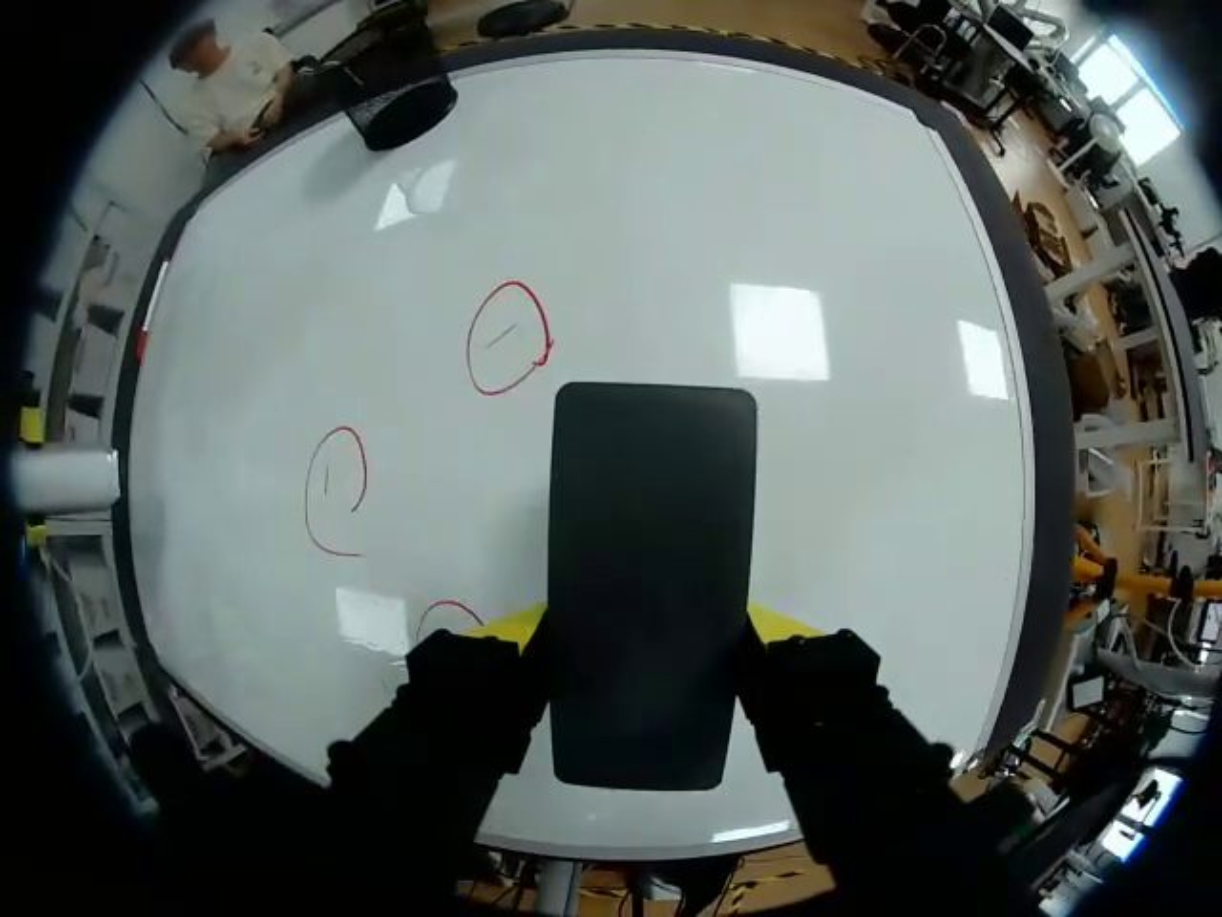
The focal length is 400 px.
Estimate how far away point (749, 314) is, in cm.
18.2
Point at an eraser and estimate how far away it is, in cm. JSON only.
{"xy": [650, 575], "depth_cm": 9.3}
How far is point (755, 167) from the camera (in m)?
0.189
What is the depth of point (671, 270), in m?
0.183
